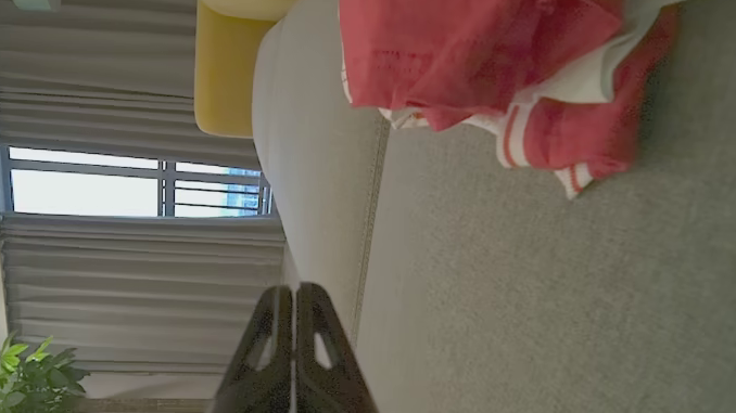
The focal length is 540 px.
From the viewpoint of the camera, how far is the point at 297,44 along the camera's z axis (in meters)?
1.086

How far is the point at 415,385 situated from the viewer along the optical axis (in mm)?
289

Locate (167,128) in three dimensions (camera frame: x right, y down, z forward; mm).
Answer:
(-1354, -535, 3540)

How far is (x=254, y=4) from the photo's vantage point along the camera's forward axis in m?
1.836

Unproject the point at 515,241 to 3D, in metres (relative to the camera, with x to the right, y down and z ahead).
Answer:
(0.056, 0.014, 0.216)

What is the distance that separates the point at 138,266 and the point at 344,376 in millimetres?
4035

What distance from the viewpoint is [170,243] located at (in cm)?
374.2

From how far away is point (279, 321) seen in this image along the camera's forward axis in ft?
0.291

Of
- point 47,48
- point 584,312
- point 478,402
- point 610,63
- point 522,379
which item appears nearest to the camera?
point 610,63

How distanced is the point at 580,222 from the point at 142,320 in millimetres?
4126

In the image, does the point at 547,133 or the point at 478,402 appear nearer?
the point at 547,133

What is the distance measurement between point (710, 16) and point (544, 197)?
0.240 ft

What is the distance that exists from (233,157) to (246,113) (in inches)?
37.40

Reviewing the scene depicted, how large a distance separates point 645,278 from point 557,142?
48 mm

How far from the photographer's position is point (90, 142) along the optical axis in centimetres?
345.2

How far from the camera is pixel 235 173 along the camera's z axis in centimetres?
387.1

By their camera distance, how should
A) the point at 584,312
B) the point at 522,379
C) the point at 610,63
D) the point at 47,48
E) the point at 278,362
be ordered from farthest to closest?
the point at 47,48 → the point at 522,379 → the point at 584,312 → the point at 610,63 → the point at 278,362

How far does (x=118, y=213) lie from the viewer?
3763mm

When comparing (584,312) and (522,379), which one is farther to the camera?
(522,379)

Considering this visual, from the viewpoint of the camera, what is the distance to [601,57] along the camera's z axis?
15.5cm

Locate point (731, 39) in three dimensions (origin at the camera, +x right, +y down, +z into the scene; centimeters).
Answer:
(8.7, -4.0, 14.4)

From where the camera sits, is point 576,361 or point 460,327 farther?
point 460,327

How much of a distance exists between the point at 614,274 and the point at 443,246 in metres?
0.113
